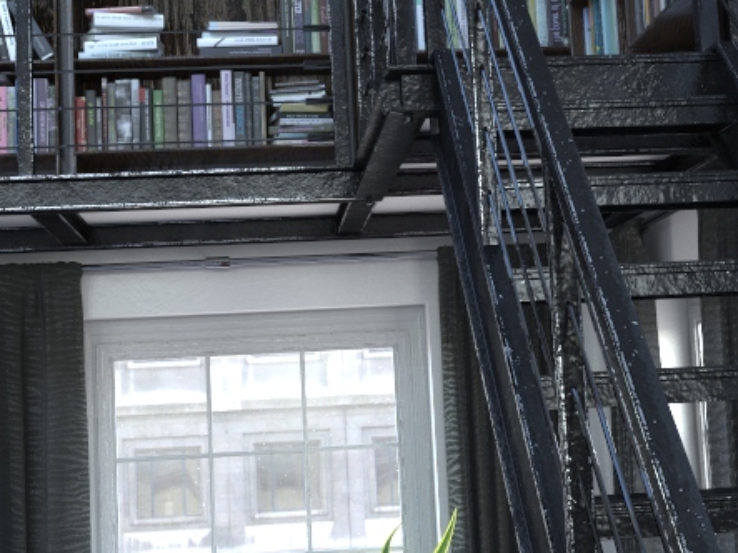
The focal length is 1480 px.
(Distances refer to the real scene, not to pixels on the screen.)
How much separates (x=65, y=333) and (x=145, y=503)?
2.13ft

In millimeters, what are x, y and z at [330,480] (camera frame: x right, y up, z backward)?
(-128, -688, -5026)

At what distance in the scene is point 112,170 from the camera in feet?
16.1

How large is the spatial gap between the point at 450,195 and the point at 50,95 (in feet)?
7.42

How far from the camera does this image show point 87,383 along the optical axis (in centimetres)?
498

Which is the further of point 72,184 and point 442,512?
point 442,512

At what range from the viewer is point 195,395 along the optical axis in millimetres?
5021

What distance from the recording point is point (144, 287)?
193 inches

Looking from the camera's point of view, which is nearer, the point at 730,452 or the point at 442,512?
the point at 730,452

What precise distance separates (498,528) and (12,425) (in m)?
1.58

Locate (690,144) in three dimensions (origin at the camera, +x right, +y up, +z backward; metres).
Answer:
(0.78, 0.32, -3.57)

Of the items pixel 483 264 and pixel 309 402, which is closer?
pixel 483 264

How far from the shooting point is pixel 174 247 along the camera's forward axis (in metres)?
4.92

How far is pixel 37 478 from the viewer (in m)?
4.75

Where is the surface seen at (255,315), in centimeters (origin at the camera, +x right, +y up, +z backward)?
(-38, -13, -504)

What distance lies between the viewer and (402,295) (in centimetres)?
496

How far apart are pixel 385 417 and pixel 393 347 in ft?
0.79

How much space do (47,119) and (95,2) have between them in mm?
531

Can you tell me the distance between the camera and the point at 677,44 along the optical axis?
3561 mm

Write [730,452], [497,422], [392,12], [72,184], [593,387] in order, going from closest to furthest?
[593,387] < [497,422] < [392,12] < [730,452] < [72,184]

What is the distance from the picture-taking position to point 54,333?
187 inches

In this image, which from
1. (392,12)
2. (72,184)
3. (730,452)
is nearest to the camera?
(392,12)

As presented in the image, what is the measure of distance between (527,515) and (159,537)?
304 centimetres
